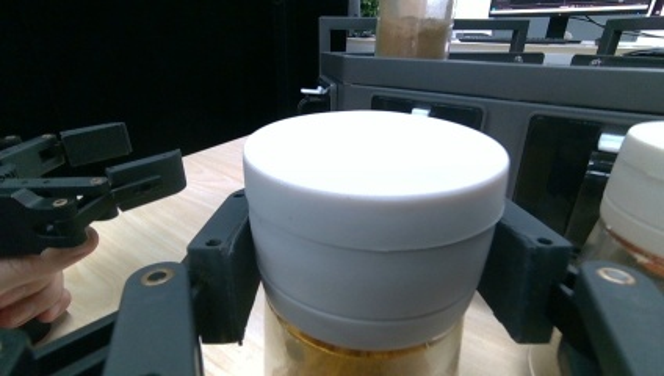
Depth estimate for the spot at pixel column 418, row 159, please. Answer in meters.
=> 0.071 m
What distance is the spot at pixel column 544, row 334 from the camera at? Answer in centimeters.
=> 7.8 cm
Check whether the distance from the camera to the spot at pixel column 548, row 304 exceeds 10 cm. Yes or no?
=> no
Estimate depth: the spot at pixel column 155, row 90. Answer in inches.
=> 48.0 in
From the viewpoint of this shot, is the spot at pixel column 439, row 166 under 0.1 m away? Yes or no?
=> yes
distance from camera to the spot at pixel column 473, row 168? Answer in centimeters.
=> 6.7 cm
